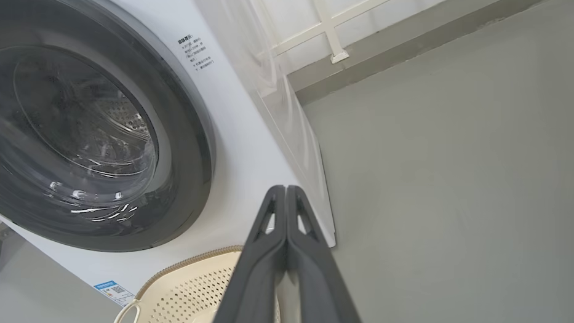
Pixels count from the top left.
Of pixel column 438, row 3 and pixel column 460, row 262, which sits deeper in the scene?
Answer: Pixel column 438, row 3.
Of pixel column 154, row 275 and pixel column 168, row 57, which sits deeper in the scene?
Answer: Pixel column 154, row 275.
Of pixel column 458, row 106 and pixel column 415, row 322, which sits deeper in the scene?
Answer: Pixel column 458, row 106.
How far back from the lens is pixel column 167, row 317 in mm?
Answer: 620 mm.
